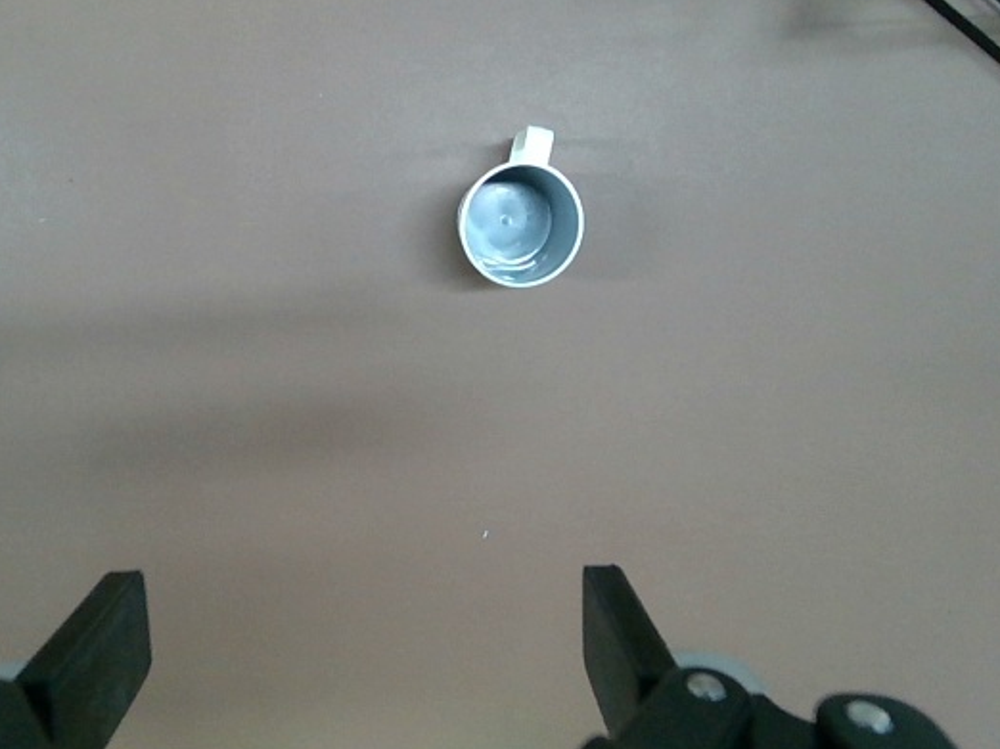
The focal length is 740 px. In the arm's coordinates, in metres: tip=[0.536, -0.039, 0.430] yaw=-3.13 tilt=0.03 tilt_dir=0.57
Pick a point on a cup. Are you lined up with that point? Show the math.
Cup: pixel (520, 215)
Spot straight below the gripper: (412, 311)
Offset right in the picture ~ 0.085 m
Offset up in the picture ~ 0.076 m
Picture right, in the arm's axes = (cos(yaw), sin(yaw)) = (cos(-3.13), sin(-3.13)) = (-1.000, -0.012)
Picture up, in the arm's axes = (-sin(yaw), cos(yaw)) = (0.012, -1.000)
Move = offset right * picture right + offset up * picture up = 0.085 * (-1.000, -0.012) + 0.076 * (0.012, -1.000) = (-0.084, -0.077) m
New position = tip + move = (0.536, -0.039) + (-0.084, -0.077) = (0.452, -0.116) m
Length of the move = sqrt((-0.084)**2 + (-0.077)**2) = 0.114 m
Lined up (within 0.02 m)? 0.114 >= 0.02, so no
